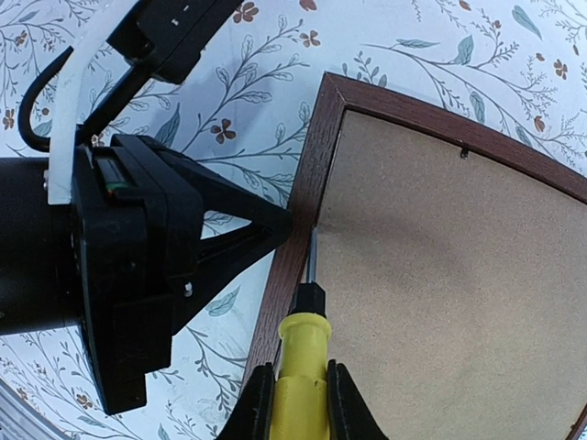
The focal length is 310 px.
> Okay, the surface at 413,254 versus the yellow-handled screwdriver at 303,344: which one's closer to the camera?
the yellow-handled screwdriver at 303,344
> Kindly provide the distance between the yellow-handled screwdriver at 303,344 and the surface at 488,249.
133 mm
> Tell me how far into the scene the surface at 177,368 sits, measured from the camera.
180 mm
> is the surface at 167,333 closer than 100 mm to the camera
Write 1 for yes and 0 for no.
1
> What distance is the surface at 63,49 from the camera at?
167 mm
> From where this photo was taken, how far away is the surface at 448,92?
165 mm
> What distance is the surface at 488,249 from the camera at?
163 mm
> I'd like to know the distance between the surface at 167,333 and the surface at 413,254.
135 mm
